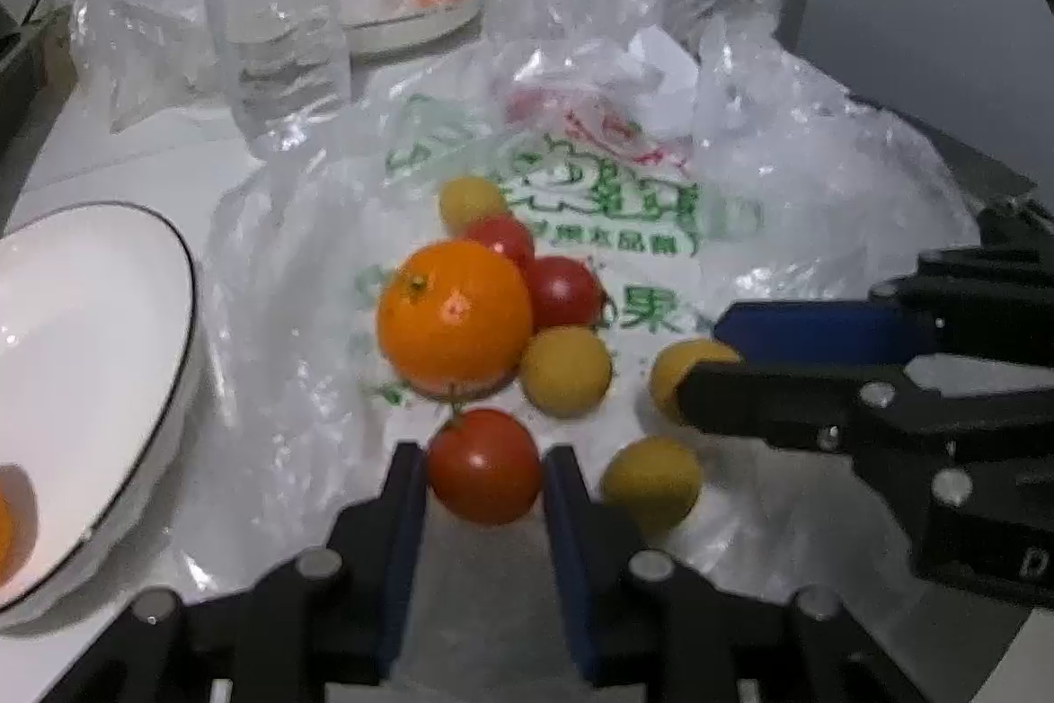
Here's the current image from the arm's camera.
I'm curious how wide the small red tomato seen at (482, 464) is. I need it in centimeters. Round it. For the small red tomato seen at (482, 464), the width is 3cm.
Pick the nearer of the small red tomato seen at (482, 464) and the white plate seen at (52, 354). Between the small red tomato seen at (482, 464) and the white plate seen at (52, 354), the one more in the foreground is the small red tomato.
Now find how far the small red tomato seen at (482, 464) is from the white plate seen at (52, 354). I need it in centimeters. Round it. distance from the white plate seen at (52, 354) to the small red tomato seen at (482, 464) is roughly 18cm
